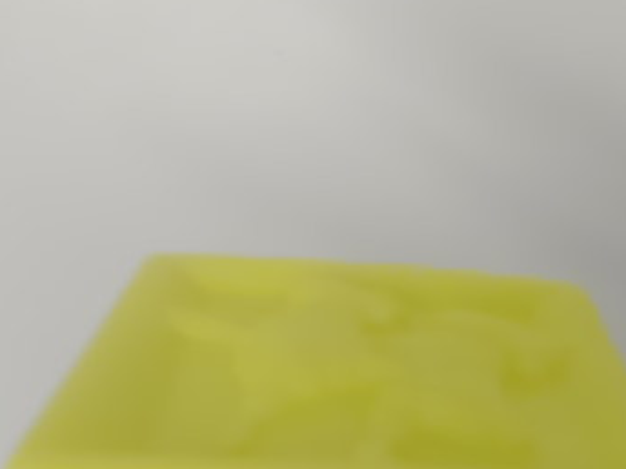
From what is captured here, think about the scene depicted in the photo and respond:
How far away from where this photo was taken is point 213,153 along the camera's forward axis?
365 mm

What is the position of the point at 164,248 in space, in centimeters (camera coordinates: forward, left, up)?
(37.5, 6.0, -0.6)

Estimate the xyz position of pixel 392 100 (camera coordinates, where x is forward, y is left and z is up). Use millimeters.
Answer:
(357, -31, 52)

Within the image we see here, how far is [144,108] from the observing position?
362 millimetres

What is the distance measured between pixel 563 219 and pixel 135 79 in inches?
6.92

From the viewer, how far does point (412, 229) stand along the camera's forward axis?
36.9cm

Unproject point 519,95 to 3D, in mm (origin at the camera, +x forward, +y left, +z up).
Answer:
(354, -80, 54)

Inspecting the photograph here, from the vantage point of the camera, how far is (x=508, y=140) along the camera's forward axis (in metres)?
0.358

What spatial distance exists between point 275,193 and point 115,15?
89 mm

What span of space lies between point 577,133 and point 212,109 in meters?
0.142

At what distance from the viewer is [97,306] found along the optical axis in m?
0.383

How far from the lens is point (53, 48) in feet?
1.176

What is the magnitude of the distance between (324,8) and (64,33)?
0.098 metres

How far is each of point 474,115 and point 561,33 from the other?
0.145 ft

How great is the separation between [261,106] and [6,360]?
5.96 inches

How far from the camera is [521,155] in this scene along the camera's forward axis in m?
0.359

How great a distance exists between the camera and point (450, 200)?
0.365 m

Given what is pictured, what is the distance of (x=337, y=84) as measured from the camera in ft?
1.169
